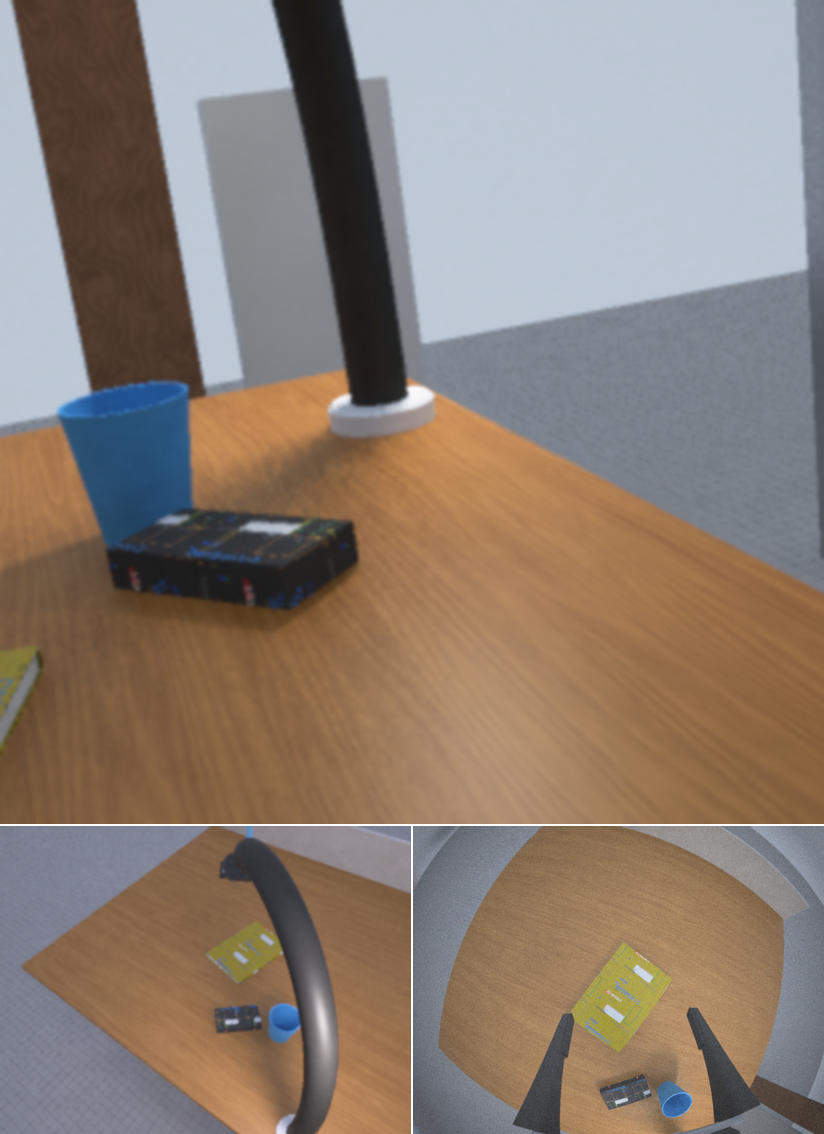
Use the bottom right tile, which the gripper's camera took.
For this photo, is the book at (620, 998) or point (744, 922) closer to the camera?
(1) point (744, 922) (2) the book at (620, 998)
2
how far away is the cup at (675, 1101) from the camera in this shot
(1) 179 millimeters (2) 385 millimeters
2
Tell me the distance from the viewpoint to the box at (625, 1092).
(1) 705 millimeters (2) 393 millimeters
2
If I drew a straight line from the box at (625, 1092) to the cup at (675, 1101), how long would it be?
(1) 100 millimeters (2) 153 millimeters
2
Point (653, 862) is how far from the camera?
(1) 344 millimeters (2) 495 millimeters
2
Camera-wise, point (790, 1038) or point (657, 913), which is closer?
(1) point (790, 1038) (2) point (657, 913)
2
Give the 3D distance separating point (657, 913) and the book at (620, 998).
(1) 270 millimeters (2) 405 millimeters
1
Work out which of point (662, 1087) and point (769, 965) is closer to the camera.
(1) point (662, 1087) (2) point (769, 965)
1
